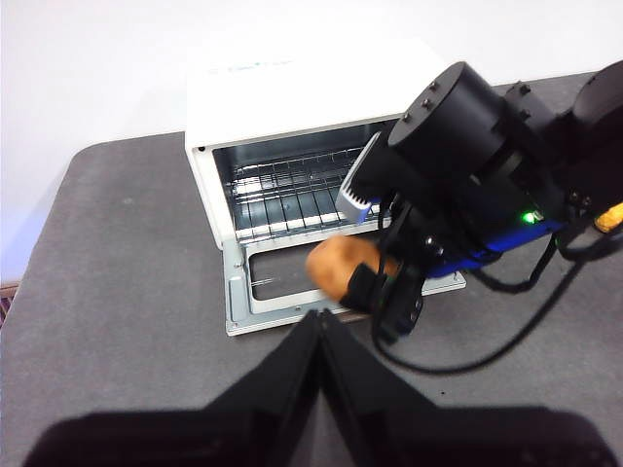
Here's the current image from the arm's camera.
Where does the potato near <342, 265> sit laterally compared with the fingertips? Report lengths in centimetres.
1.8 to the right

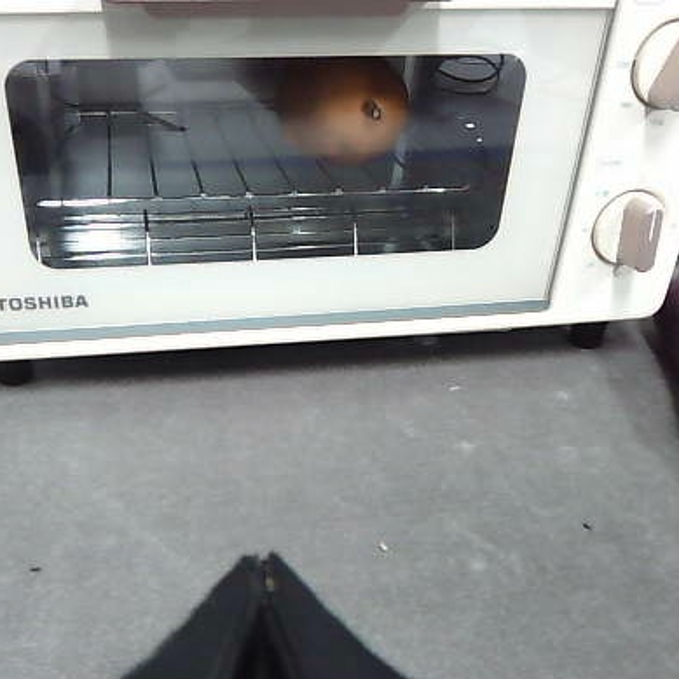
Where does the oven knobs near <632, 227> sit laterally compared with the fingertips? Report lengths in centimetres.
17.7 to the right

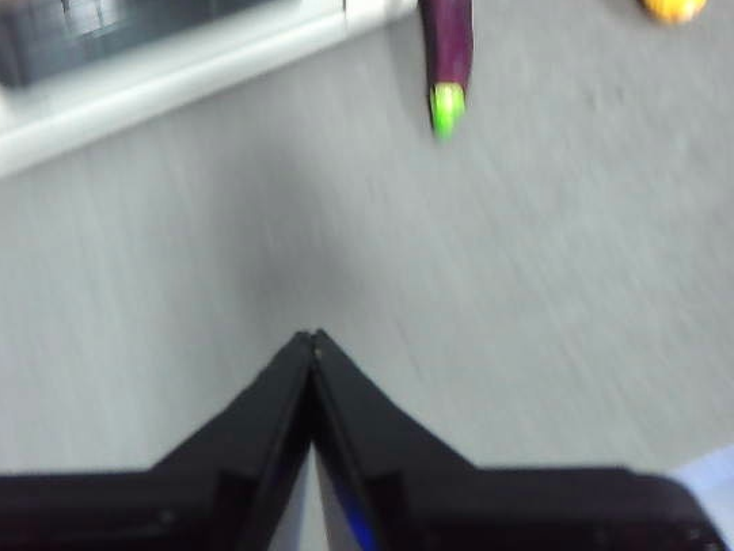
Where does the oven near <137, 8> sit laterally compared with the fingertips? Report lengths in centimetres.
11.5 to the left

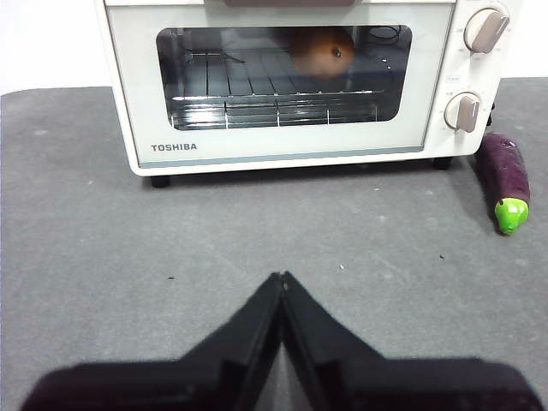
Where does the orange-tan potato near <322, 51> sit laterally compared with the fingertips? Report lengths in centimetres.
3.6 to the right

